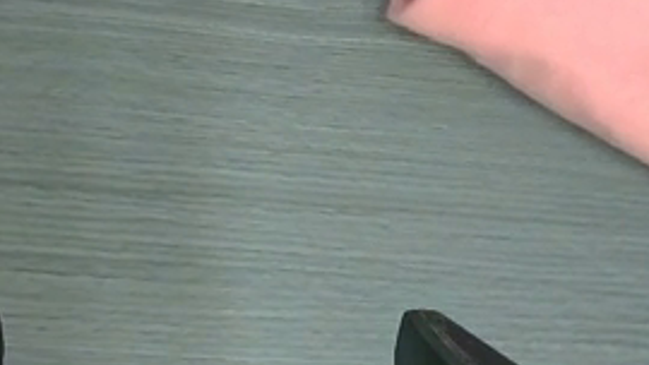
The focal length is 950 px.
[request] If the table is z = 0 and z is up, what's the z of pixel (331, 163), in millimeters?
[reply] 0 millimeters
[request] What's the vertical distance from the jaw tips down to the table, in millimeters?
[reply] 189 millimeters
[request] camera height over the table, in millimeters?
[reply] 337 millimeters
